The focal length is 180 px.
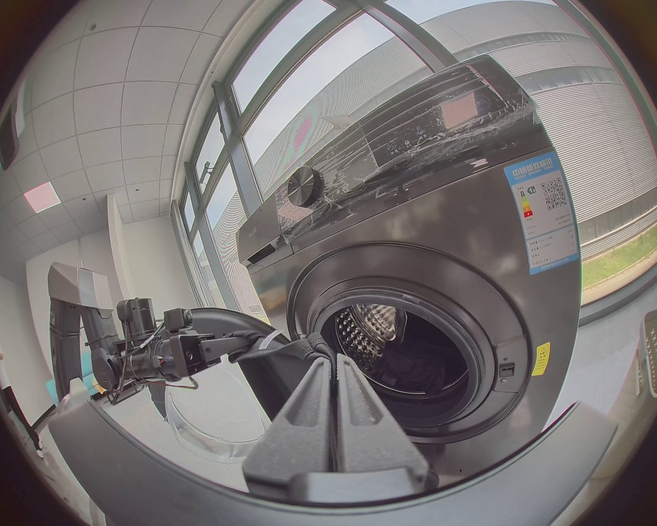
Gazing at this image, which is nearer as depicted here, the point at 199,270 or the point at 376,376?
the point at 376,376

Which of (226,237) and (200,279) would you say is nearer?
(226,237)

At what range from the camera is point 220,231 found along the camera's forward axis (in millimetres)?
2090

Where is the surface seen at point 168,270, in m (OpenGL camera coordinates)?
(-3.110, -0.141, -2.745)

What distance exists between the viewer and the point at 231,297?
7.658 ft

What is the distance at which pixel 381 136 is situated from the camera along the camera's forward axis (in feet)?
0.56

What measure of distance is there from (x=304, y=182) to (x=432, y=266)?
199 millimetres

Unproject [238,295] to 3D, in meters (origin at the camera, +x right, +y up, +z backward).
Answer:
(-1.235, -0.438, -2.267)

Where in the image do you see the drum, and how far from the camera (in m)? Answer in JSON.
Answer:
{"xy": [412, 357], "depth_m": 0.424}

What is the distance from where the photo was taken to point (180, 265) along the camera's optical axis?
294.7 cm

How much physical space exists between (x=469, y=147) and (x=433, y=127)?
0.135ft

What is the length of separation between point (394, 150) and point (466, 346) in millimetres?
253

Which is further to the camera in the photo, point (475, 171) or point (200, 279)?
point (200, 279)

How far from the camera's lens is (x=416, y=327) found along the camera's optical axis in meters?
0.49

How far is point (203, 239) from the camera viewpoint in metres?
2.27

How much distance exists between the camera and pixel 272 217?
1.028ft

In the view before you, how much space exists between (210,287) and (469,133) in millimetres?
3612

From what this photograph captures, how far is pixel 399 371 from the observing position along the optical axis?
419mm
